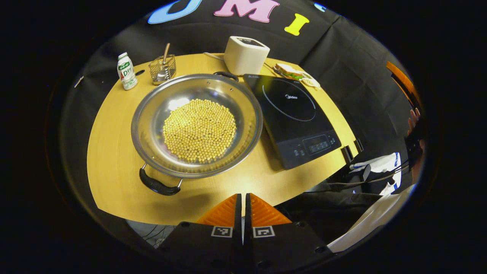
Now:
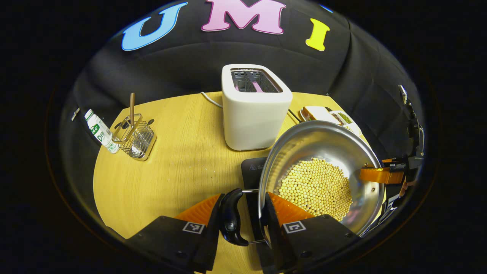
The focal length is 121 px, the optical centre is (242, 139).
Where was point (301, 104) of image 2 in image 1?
[275, 62]
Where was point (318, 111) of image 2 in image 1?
[287, 67]
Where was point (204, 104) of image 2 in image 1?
[208, 58]
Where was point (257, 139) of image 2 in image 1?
[249, 70]
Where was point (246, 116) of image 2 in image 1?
[247, 54]
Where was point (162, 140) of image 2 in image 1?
[181, 74]
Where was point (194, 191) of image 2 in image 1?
hidden
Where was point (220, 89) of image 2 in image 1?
[214, 53]
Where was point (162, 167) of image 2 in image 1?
hidden
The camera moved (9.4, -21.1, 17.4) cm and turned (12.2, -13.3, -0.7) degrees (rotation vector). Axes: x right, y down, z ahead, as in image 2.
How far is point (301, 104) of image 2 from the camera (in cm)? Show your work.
Same point in image 1: (275, 62)
Lens distortion: too large to triangulate
Depth by eye ≈ 43.7 cm
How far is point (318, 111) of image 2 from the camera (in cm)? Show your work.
Same point in image 1: (287, 67)
Lens distortion: too large to triangulate
Depth by eye ≈ 35.0 cm
